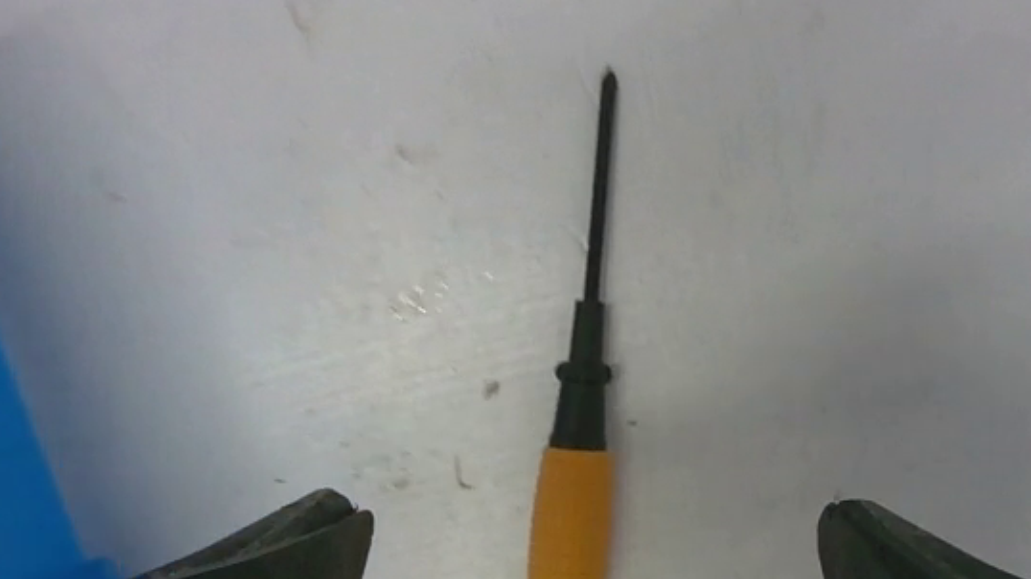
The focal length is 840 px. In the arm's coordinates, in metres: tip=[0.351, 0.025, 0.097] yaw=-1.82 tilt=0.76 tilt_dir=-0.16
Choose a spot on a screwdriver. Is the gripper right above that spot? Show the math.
Screwdriver: pixel (573, 474)
Going straight down, the gripper lands at: (622, 429)
Error right in the picture: about -0.013 m
Error up in the picture: about -0.010 m
Picture right, in the arm's axes = (cos(yaw), sin(yaw)) = (cos(-1.82), sin(-1.82)) = (-0.247, -0.969)
Picture up, in the arm's axes = (-sin(yaw), cos(yaw)) = (0.969, -0.247)
Move = error right * picture right + error up * picture up = -0.013 * (-0.247, -0.969) + (-0.010) * (0.969, -0.247) = (-0.006, 0.015) m
New position = tip + move = (0.351, 0.025) + (-0.006, 0.015) = (0.345, 0.040) m
Distance to move = sqrt((-0.006)^2 + 0.015^2) = 0.016 m
Lined up (within 0.02 m)? 0.016 < 0.02, so yes
